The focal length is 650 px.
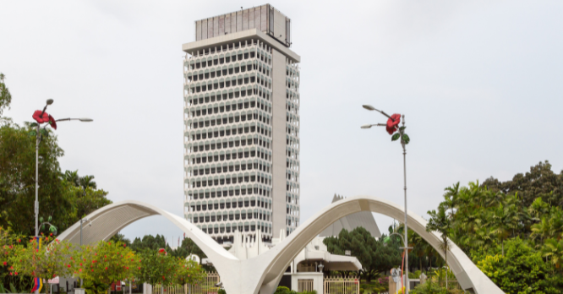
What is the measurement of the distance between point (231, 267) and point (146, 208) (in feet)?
25.3

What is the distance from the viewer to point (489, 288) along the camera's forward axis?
33.9m

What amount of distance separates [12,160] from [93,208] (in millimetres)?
32584

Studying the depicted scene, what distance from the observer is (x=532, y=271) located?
36.2 metres

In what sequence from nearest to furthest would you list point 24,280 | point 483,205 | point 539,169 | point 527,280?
point 527,280 < point 24,280 < point 483,205 < point 539,169

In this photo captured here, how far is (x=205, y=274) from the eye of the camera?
50812 millimetres

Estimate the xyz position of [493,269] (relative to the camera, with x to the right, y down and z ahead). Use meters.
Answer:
(12.32, 7.11, 37.53)

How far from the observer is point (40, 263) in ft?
103

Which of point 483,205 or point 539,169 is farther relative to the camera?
point 539,169

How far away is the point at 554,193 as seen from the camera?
2530 inches

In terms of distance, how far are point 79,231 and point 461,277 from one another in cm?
2667

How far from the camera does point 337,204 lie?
4303 centimetres

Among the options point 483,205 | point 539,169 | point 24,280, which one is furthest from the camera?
point 539,169

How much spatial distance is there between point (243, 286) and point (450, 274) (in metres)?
14.0

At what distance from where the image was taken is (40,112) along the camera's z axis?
30.2 meters

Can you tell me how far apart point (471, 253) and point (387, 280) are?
34.8 m

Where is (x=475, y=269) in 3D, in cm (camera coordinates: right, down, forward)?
(1038, 658, 3453)

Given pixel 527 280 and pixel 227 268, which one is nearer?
pixel 527 280

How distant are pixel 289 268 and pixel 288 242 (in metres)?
28.6

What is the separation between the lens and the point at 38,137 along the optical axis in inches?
1162

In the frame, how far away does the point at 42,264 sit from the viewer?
3177cm

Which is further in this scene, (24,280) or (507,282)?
(24,280)

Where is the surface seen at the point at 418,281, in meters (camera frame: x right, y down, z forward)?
(13.50, 13.25, 63.41)
